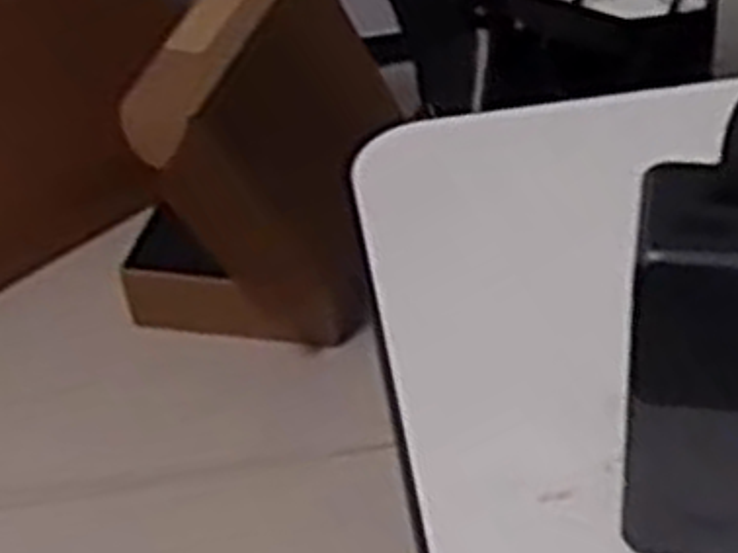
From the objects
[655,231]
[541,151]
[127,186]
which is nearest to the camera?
[655,231]

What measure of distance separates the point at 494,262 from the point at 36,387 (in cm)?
98.9

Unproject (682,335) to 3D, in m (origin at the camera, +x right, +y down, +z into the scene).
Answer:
(0.091, 0.017, 0.413)

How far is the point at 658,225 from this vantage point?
16.00 inches

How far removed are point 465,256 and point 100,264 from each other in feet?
3.189

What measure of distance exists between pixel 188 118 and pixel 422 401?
0.777 metres

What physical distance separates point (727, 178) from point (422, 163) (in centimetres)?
28.5

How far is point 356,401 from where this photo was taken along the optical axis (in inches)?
57.16

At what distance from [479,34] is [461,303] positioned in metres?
0.304

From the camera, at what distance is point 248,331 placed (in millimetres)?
1603

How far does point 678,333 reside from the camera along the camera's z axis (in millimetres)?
414

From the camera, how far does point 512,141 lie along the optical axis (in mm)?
690

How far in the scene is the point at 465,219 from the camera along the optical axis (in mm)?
712

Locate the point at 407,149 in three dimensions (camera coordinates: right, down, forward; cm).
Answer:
(1.8, -5.9, 68.2)

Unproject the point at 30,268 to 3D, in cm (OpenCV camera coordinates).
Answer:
(-37.8, -0.8, 166.2)

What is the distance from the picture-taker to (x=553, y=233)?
2.371 ft

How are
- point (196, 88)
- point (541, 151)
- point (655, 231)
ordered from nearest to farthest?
point (655, 231)
point (541, 151)
point (196, 88)

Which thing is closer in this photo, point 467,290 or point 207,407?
point 467,290

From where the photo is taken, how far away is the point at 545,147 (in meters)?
0.696

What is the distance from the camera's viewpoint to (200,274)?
1.586 m

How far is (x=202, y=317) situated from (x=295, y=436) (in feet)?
0.690

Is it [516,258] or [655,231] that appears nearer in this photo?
[655,231]

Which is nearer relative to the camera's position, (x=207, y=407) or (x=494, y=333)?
(x=494, y=333)
